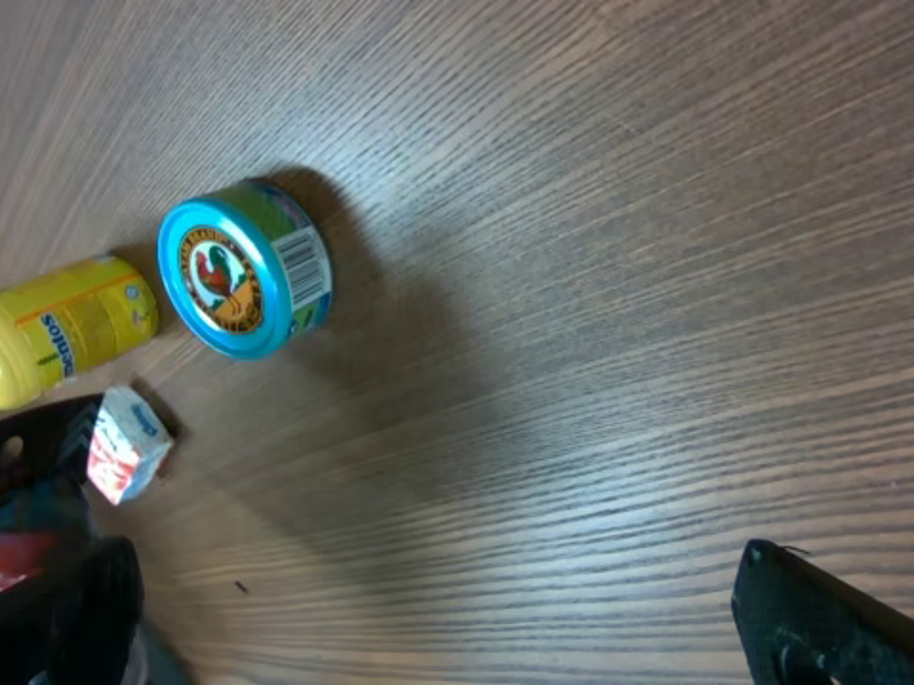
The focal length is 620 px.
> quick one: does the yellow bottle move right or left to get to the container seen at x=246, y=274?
right
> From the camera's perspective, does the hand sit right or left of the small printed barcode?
right
